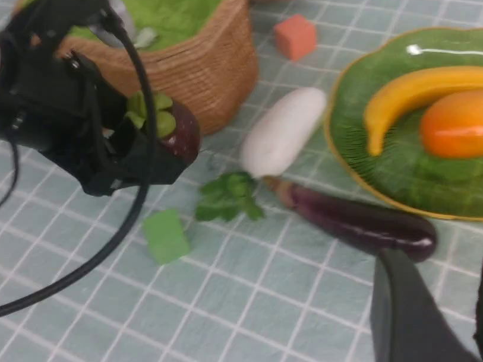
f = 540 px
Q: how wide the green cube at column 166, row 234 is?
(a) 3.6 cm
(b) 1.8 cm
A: a
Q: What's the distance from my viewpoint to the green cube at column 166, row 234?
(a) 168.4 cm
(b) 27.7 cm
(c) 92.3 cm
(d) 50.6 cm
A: d
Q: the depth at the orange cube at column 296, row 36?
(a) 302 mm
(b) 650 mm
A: b
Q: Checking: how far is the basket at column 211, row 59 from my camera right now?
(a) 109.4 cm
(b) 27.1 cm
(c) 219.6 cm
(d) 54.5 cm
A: d
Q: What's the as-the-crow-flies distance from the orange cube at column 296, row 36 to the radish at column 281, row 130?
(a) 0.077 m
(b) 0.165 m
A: b
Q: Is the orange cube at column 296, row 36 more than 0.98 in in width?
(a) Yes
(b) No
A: a
